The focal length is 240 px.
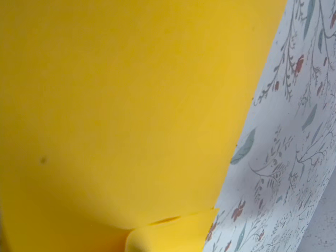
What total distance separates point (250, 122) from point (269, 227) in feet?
0.581

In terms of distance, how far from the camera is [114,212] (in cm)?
7.1

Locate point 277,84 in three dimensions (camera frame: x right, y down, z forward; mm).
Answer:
(60, -21, 144)

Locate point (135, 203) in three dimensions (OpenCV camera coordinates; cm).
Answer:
(-1.1, 2.4, 7.8)

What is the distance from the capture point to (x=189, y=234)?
113 mm

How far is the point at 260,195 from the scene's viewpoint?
7.56 inches

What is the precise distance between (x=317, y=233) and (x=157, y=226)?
70.8 centimetres

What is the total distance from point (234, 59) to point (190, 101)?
2.8 cm

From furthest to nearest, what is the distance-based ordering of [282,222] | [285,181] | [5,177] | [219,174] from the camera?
[282,222], [285,181], [219,174], [5,177]

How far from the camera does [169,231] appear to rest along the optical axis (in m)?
0.098

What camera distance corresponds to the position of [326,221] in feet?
2.076

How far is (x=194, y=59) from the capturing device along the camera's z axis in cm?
8.0

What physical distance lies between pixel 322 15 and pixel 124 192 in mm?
165

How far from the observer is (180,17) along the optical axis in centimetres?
7.0

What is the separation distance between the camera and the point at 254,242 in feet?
0.752

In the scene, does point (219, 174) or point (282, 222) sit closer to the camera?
point (219, 174)

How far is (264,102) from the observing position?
0.451 ft

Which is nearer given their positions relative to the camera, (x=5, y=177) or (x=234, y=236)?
(x=5, y=177)

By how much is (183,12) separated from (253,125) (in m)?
0.083

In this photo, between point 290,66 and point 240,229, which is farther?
point 240,229

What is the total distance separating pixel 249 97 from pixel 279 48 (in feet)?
0.101

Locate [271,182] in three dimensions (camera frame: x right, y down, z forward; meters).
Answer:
(0.084, 0.045, 0.205)

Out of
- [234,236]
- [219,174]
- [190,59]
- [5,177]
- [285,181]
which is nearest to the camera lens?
[5,177]
